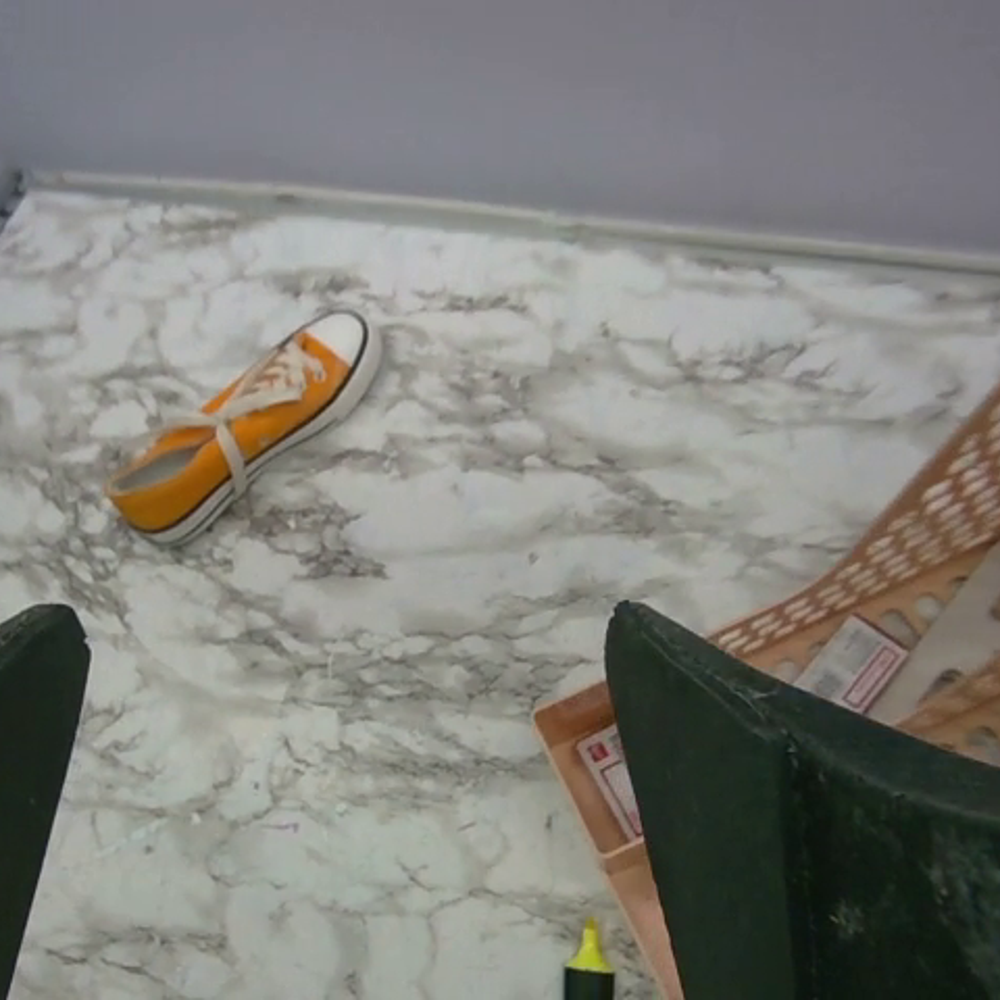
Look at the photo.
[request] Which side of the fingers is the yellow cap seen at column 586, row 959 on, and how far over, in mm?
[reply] 124 right
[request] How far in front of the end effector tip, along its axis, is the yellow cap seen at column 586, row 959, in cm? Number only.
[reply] 4.7
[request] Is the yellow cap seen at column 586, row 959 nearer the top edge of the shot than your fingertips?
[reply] no
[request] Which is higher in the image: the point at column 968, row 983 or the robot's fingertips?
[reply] the robot's fingertips
